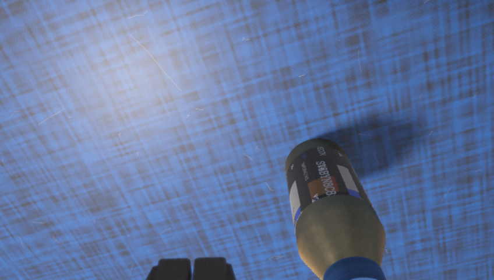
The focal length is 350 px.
With respect to the fingers, the bottle located at <333, 214> is located on the right.
In the gripper's forward direction, the gap from the tips to the bottle located at <333, 214> measures eighty-two millimetres.
